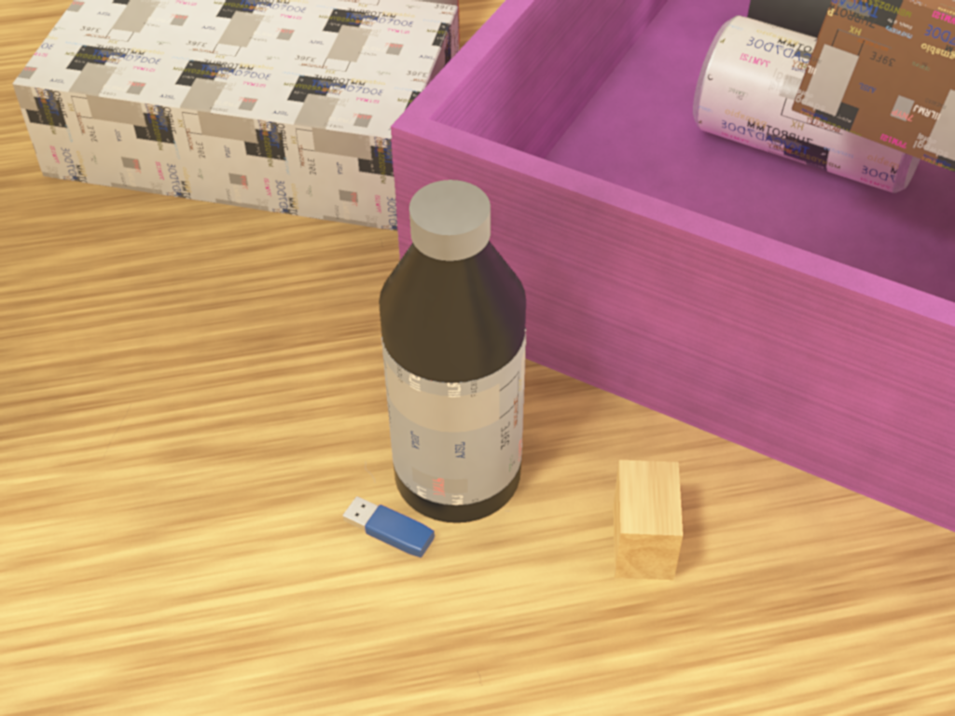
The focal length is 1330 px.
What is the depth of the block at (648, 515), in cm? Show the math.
Real span ≈ 5.0 cm
Opposite edges: (648, 461), (648, 578)
Apparent span = 578 − 461 = 117 px
Distance = focal length × real span ÷ apparent span = 1330 × 5.0 ÷ 117 = 56.8 cm
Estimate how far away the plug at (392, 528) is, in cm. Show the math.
Real span ≈ 4.2 cm
Opposite edges: (348, 507), (429, 545)
Apparent span = √((429 − 348)² + (545 − 507)²) = 89 px
Distance = focal length × real span ÷ apparent span = 1330 × 4.2 ÷ 89 = 62.8 cm
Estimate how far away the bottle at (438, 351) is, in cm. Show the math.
Real span ≈ 5.7 cm
Opposite edges: (382, 350), (524, 353)
Apparent span = √((524 − 382)² + (353 − 350)²) = 142 px
Distance = focal length × real span ÷ apparent span = 1330 × 5.7 ÷ 142 = 53.4 cm
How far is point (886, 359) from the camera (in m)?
0.543
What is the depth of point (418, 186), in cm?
61.3
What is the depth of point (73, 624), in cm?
56.6
